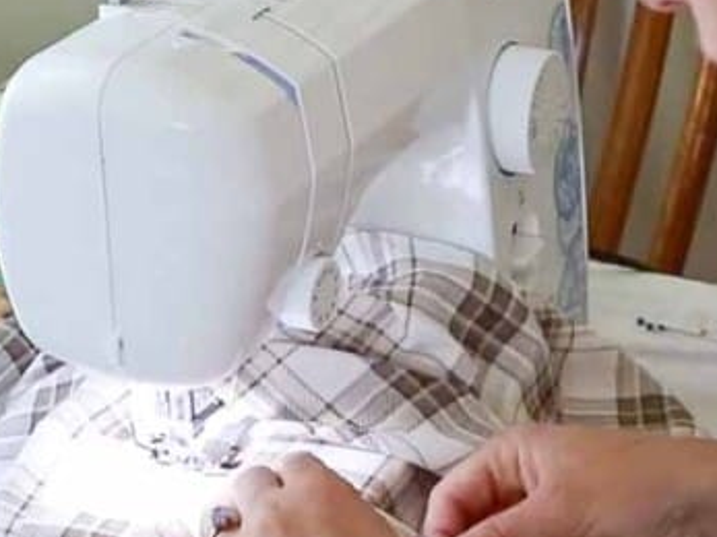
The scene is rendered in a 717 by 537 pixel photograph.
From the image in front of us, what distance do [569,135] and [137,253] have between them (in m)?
0.33

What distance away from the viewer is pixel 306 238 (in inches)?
37.9

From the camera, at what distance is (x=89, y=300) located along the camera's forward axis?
0.93 meters

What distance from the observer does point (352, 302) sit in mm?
1089

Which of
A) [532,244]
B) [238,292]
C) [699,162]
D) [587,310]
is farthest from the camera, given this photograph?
[699,162]

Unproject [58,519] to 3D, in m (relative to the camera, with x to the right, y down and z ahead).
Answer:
(-0.14, 0.11, 0.97)

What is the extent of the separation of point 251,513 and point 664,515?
0.69ft

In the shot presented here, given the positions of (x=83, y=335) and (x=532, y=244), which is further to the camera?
(x=532, y=244)

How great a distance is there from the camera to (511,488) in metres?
1.00

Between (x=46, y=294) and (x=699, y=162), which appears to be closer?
(x=46, y=294)

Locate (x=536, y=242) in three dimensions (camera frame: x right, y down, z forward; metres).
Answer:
(0.10, -0.01, 1.15)

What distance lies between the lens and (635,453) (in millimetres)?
1007

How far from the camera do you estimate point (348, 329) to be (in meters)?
1.07

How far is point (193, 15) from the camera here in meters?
0.95

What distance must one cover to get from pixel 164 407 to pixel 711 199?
115cm

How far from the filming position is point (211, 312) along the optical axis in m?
0.93

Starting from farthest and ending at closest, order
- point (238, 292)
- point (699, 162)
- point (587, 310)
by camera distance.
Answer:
1. point (699, 162)
2. point (587, 310)
3. point (238, 292)

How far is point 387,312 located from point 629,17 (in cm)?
101

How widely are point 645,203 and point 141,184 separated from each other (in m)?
1.28

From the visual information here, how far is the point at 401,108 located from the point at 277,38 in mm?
98

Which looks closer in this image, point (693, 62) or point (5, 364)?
point (5, 364)

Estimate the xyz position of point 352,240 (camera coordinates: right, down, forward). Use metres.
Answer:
(0.00, -0.01, 1.15)

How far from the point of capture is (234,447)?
1.03 meters
